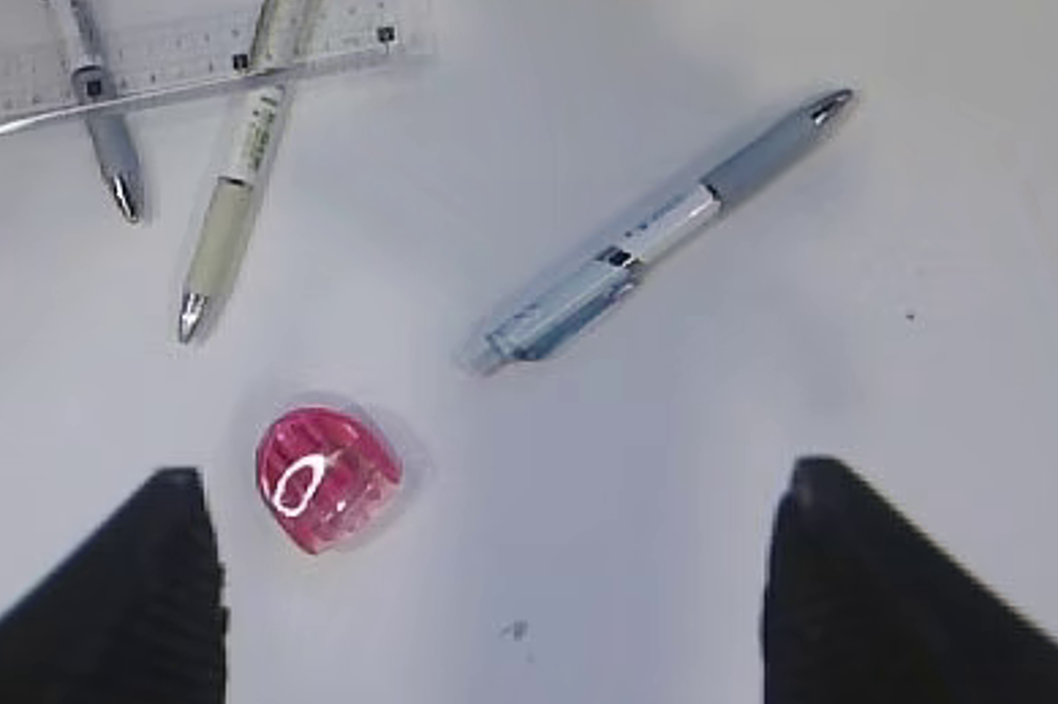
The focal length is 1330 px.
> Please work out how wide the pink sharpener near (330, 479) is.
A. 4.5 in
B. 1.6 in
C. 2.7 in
B
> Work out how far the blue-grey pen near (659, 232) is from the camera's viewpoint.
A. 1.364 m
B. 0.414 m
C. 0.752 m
B
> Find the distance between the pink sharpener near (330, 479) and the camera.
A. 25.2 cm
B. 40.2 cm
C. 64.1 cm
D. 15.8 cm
B
